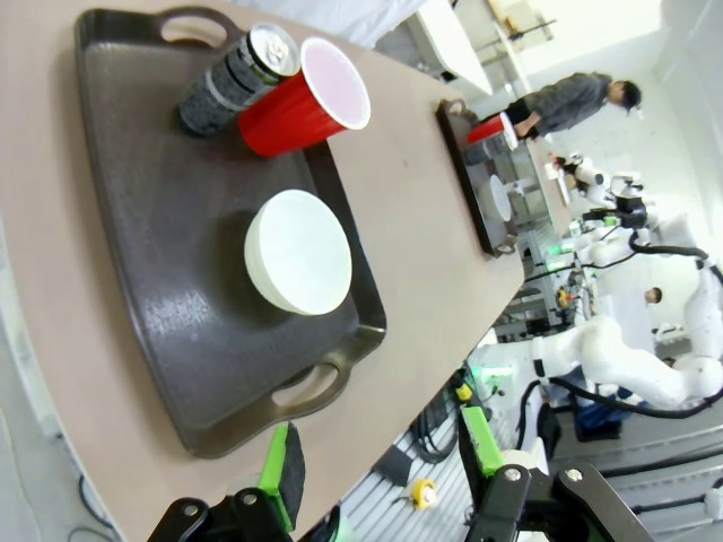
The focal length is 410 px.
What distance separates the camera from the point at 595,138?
3.324 meters

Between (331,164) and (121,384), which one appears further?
(331,164)

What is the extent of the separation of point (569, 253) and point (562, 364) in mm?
2268

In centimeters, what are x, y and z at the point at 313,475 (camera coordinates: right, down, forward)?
(-4.2, 20.8, 40.0)

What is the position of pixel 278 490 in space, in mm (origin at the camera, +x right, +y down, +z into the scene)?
(-19, 55, 97)

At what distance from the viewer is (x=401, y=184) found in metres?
0.697

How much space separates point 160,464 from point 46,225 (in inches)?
7.79

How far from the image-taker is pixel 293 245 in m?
0.347

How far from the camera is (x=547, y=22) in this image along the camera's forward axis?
2917 millimetres

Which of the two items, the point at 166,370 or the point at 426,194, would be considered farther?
the point at 426,194

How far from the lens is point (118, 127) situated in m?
0.287

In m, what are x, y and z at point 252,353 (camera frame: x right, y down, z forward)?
(-0.092, 0.068, 0.366)

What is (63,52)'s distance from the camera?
0.811ft

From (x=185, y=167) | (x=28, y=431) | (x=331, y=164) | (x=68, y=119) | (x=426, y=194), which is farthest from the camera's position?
(x=426, y=194)

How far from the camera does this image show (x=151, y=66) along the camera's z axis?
1.052ft

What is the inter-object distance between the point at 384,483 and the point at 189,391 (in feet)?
1.762

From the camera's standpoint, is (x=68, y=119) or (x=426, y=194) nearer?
(x=68, y=119)

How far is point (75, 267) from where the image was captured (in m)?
0.248

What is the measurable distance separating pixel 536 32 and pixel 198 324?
395.8 cm

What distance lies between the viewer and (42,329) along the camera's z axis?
0.713 feet

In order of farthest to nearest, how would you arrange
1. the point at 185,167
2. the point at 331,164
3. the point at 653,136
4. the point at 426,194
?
the point at 653,136 > the point at 426,194 > the point at 331,164 > the point at 185,167

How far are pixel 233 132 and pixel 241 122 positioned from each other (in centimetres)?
1.4

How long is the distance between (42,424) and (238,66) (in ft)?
0.950
